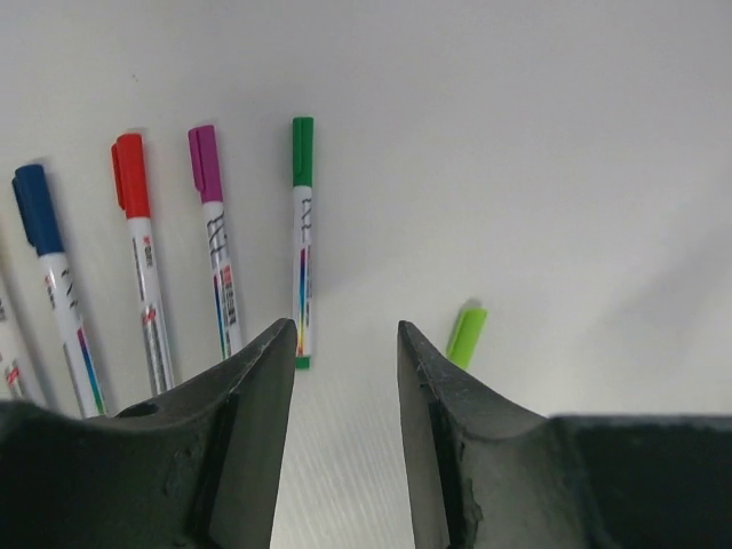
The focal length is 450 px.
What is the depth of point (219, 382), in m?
0.091
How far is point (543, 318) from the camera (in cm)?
30.6
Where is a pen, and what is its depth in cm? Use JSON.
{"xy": [29, 183], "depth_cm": 19.9}
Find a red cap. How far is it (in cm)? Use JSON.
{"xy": [128, 154], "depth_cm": 21.5}
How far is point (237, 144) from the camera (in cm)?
24.2
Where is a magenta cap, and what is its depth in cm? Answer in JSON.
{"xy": [201, 137], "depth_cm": 22.8}
